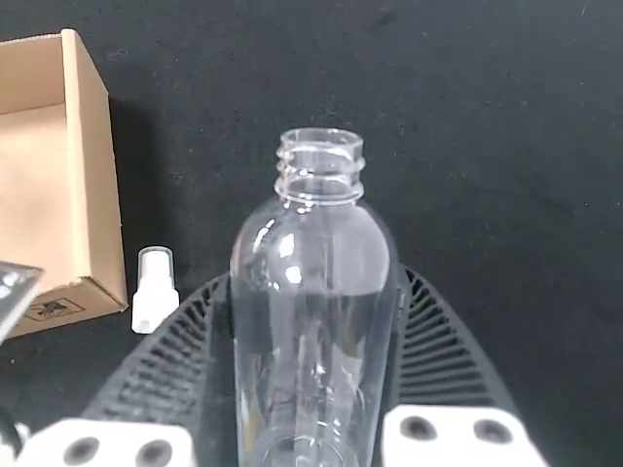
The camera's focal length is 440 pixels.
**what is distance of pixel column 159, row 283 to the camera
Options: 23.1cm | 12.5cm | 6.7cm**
23.1cm

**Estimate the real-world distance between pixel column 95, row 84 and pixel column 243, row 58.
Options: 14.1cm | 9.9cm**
9.9cm

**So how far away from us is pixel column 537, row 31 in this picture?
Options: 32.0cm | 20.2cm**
32.0cm

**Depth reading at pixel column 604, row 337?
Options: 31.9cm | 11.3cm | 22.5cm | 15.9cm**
22.5cm

